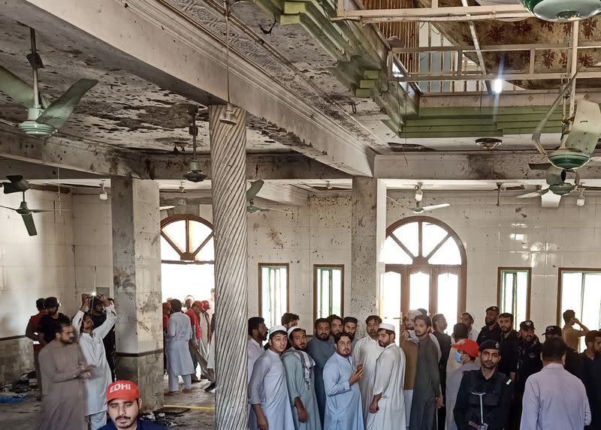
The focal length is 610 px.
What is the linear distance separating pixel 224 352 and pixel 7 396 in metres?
7.66

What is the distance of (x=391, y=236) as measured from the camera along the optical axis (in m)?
15.8

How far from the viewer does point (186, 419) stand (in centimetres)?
929

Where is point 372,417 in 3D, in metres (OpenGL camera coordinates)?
(0.80, -2.24, -6.77)

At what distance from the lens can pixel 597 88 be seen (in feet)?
24.2

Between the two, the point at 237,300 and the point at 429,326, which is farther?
the point at 429,326

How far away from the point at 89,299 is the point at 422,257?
29.0ft

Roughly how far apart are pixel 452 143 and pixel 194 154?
4.26 meters

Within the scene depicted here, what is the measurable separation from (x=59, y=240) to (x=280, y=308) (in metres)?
5.89

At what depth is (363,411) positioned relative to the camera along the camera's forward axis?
7.54m

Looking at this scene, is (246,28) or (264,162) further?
(264,162)

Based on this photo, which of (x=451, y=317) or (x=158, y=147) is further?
(x=451, y=317)

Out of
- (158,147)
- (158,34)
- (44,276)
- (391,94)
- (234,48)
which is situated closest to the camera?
(158,34)

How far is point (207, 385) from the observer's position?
11.6 meters

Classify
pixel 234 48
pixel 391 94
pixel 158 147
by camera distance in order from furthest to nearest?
pixel 158 147
pixel 391 94
pixel 234 48

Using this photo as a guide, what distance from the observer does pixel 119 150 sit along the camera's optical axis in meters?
9.60

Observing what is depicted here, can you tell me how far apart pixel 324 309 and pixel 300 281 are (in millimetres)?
983

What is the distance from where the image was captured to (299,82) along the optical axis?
5.83 meters

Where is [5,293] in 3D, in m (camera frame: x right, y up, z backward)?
(-6.24, -1.65, -12.95)

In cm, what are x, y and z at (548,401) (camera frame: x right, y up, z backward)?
(201, -152, -497)

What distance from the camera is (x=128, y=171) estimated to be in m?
9.79

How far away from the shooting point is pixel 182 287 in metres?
16.9

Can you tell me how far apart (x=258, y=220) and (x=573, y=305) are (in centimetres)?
812
